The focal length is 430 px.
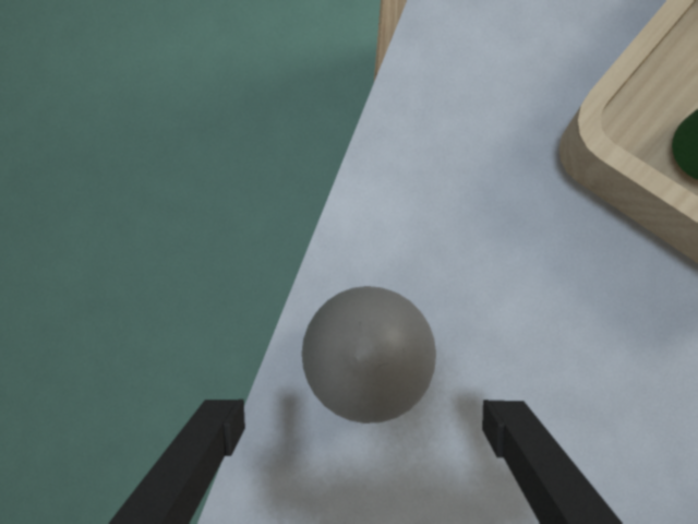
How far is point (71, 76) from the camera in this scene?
4.054ft

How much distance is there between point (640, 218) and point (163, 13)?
53.68 inches

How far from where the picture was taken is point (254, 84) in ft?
3.577

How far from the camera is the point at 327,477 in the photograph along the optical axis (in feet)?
0.685

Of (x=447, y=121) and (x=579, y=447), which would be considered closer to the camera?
(x=579, y=447)

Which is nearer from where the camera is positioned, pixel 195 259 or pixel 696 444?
pixel 696 444

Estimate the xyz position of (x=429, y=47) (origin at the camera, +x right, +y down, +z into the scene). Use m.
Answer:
(0.041, -0.110, 0.218)

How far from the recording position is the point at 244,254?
104.9 cm

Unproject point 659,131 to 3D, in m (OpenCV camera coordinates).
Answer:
(0.136, -0.057, 0.187)

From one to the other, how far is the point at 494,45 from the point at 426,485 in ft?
0.704

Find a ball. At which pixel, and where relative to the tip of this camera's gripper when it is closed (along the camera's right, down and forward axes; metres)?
(369, 355), offset (0.003, -0.012, 0.026)

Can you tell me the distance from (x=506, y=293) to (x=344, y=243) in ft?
0.270

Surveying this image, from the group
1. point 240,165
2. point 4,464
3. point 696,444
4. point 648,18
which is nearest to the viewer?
point 696,444

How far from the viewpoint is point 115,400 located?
1094 mm

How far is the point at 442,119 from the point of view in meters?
0.213

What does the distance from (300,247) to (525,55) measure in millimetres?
837

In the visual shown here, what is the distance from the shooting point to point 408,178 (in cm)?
21.4

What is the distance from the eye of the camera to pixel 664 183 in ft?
0.522
